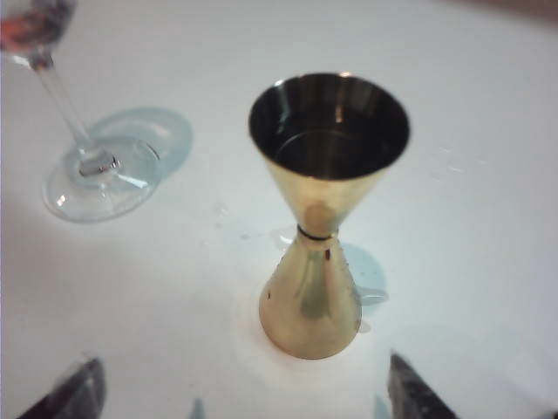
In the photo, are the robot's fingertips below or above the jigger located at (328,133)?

below

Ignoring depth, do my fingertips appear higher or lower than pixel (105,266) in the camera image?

lower

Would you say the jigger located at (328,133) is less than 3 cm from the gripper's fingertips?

no

